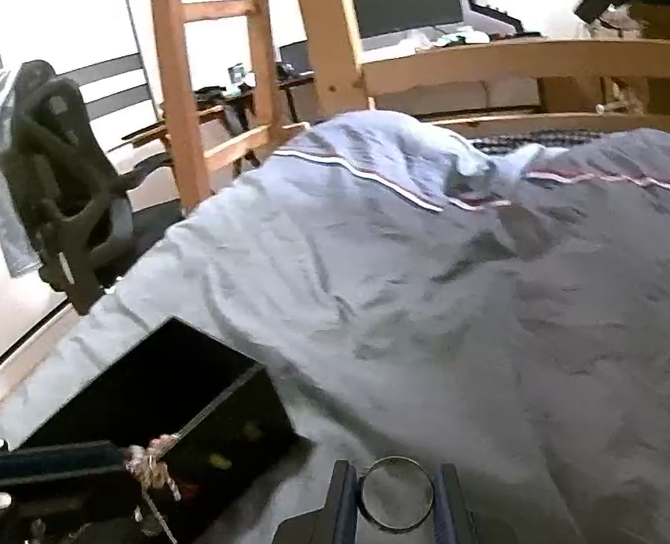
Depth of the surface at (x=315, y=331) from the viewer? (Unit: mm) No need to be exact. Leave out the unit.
391
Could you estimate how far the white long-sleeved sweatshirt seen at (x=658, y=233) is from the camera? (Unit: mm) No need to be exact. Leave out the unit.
not found
